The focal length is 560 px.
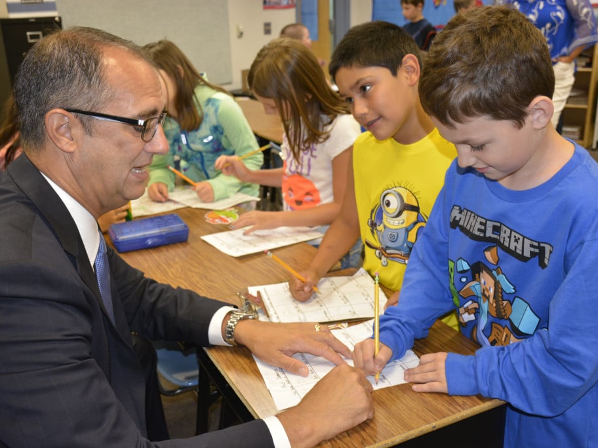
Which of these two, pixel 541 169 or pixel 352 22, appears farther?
pixel 352 22

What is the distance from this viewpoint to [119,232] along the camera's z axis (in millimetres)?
1962

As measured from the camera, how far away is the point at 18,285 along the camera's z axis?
89cm

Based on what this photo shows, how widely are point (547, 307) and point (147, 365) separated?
45.7 inches

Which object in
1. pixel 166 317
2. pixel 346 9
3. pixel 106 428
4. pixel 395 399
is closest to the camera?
pixel 106 428

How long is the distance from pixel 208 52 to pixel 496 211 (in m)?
5.84

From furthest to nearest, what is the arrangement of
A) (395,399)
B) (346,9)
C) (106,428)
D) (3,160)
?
(346,9) > (3,160) > (395,399) > (106,428)

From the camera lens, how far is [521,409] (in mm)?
1036

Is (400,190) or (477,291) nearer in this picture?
(477,291)

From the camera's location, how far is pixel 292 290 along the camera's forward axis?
155 centimetres

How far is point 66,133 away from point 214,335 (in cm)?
58

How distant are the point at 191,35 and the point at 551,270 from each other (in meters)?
5.91

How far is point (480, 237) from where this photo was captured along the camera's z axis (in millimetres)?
1167

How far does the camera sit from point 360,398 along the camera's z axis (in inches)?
41.0

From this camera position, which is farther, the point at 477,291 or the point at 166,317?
the point at 166,317

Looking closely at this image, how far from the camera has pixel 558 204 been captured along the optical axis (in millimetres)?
1008

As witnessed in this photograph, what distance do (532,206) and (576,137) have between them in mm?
5870

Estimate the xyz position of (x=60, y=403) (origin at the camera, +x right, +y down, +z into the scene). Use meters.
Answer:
(-0.38, 0.28, 0.88)

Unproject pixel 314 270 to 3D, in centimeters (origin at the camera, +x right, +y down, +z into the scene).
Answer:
(4, 13, 160)

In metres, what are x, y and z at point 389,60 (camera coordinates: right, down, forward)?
(0.26, -0.47, 1.61)

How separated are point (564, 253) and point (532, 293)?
0.35 feet

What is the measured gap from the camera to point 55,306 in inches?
36.8

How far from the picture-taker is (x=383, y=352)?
46.5 inches
